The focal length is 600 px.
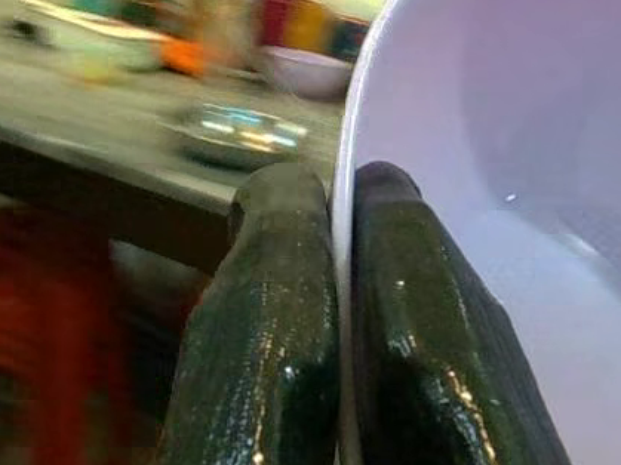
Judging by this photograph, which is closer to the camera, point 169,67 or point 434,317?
point 434,317

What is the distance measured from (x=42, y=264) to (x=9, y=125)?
341 millimetres

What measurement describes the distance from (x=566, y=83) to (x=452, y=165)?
3.1 centimetres

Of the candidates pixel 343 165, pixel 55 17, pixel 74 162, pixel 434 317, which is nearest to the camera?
pixel 434 317

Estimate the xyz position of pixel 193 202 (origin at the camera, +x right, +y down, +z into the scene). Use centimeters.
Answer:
(-10.0, -2.7, 50.6)

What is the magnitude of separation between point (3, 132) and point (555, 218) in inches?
21.60

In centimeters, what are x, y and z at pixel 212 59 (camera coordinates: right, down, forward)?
(-15.2, -26.8, 90.2)

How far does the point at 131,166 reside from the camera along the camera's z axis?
0.516 metres

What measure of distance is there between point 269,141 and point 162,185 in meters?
0.156

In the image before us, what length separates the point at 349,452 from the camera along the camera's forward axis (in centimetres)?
7.2

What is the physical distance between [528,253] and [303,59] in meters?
0.959

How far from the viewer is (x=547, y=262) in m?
0.139

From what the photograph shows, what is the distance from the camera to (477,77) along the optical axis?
0.122 meters

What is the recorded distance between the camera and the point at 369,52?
0.088m

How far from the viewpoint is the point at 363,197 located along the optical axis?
0.080 m

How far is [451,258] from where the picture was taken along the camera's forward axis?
0.222ft

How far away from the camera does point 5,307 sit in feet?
2.609

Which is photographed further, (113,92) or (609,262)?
(113,92)

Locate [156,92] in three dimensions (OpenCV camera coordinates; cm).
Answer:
(-21.4, -19.4, 80.8)

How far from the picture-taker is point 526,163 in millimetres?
136

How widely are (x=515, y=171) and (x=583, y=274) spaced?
0.096 ft

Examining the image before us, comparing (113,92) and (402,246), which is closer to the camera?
(402,246)

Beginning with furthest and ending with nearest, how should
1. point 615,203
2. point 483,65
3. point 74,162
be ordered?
point 74,162, point 615,203, point 483,65
